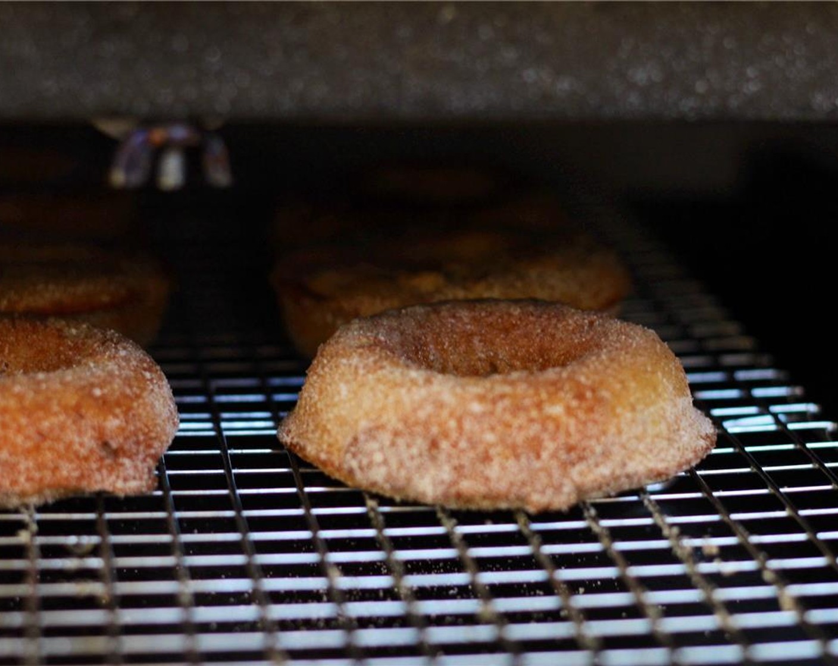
How long is the doughnut at (496, 407) at its longest point?
A) 0.8 inches
B) 0.4 inches
C) 1.5 inches
D) 3.1 inches
Answer:
D)
